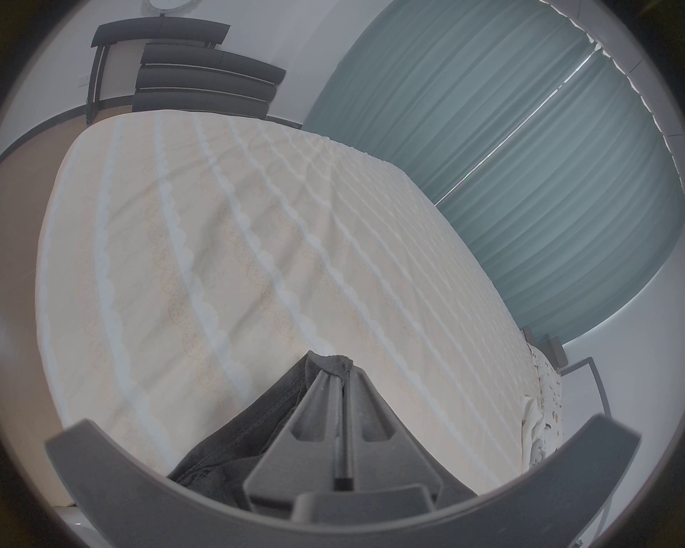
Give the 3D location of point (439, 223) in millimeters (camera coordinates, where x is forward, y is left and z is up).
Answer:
(825, -476, 248)

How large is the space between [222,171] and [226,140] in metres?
0.12

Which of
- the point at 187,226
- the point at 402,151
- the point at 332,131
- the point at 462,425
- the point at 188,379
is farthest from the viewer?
the point at 332,131

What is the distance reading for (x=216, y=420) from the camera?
0.10 metres

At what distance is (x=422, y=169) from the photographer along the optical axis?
4.265 feet

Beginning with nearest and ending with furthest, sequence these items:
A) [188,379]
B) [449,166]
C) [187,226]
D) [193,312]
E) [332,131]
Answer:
[188,379] → [193,312] → [187,226] → [449,166] → [332,131]

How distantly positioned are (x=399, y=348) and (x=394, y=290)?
96mm

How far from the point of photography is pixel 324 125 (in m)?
1.66

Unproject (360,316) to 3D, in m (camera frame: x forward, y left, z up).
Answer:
(0.228, -0.024, -0.052)

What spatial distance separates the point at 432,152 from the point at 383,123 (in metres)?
0.52

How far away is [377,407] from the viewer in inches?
2.39

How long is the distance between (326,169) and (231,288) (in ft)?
1.25

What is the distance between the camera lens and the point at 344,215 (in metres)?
0.34

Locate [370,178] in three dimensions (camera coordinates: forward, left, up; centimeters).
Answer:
(57.2, -9.5, 32.0)

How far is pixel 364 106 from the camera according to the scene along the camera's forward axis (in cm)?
134.0

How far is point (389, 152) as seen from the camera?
55.35 inches

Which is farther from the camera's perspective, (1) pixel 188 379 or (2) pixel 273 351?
(2) pixel 273 351

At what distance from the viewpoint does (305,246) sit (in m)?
0.24

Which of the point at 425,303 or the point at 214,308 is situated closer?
the point at 214,308

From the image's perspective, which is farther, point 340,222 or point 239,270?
point 340,222

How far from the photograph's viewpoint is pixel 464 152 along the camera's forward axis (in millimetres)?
1063

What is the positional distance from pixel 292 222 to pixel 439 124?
159.6cm

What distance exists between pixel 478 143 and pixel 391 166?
0.77m
